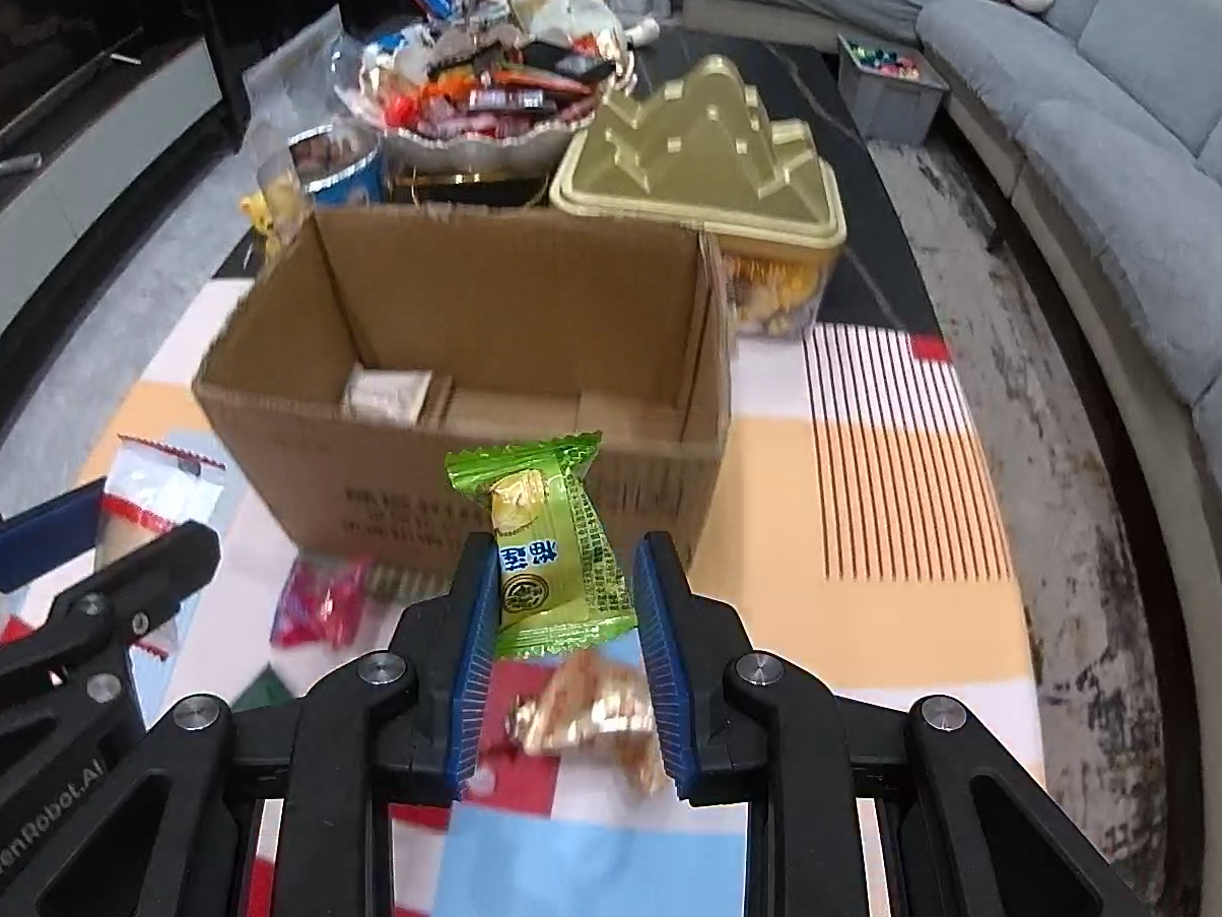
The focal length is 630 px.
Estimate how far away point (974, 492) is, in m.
0.364
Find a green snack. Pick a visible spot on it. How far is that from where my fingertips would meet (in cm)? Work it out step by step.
Where the fingertips would meet: pixel (572, 554), depth: about 12.9 cm
Green snack: pixel (566, 601), depth: about 10.8 cm
Forward = object depth - fingertip depth = 10.8 - 12.9 = -2.1 cm
Right of the fingertips: about -0.1 cm
Down from the fingertips: about 0.3 cm
Total distance = sqrt(forward^2 + right^2 + down^2) = sqrt((-2.1)^2 + (-0.1)^2 + 0.3^2) = 2.1 cm
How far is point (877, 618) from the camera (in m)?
0.316
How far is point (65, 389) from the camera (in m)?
1.015
